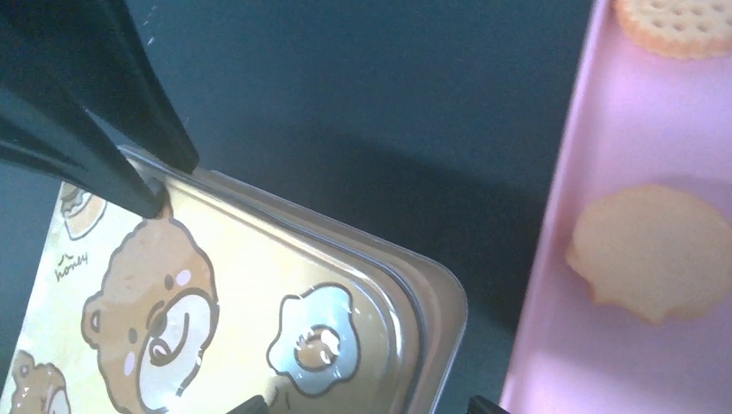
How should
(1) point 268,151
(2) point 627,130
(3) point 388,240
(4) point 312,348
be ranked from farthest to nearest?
(1) point 268,151, (3) point 388,240, (2) point 627,130, (4) point 312,348

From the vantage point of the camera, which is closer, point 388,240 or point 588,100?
point 588,100

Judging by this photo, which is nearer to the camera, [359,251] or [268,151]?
[359,251]

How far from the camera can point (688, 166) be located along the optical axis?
0.393 ft

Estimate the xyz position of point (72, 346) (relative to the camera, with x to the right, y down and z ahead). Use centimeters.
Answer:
(-12.4, 5.9, 15.3)

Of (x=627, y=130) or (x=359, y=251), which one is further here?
(x=627, y=130)

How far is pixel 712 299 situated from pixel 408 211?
103mm

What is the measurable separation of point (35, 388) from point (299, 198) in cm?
14.8

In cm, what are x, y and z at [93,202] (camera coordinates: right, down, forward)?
(-11.6, -0.2, 15.6)

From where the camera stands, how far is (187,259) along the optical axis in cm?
12.6

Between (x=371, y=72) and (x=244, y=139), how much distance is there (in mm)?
85

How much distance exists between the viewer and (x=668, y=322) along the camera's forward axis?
0.114 metres

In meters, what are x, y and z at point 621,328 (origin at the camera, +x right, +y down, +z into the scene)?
(0.083, 0.040, 0.120)

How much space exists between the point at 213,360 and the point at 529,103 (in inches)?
5.88

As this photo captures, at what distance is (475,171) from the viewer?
0.155 metres

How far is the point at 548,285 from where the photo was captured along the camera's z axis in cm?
13.1

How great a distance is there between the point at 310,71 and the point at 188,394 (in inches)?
6.37

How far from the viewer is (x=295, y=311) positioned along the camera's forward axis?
0.104 meters

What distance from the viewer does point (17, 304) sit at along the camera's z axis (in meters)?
0.295

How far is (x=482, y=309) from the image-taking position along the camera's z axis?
0.477 feet

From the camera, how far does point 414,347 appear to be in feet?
0.297

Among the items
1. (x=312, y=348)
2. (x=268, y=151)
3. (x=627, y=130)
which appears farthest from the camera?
(x=268, y=151)

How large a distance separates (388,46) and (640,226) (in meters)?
0.133
